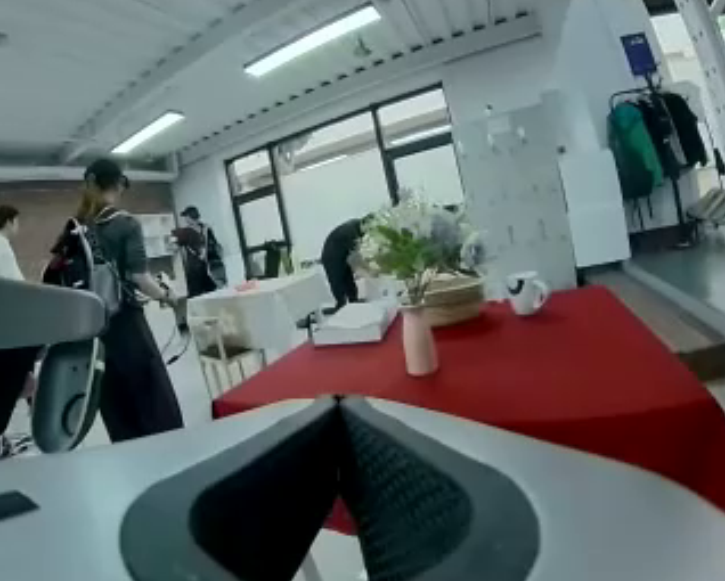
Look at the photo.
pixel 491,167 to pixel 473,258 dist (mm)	3037
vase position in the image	420,340
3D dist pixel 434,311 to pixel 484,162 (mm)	2774
